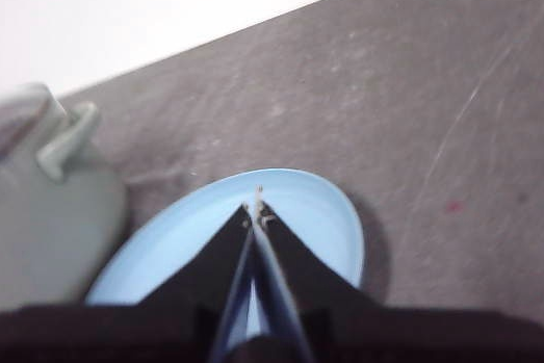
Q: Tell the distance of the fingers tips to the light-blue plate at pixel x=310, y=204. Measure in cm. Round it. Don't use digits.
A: Twenty centimetres
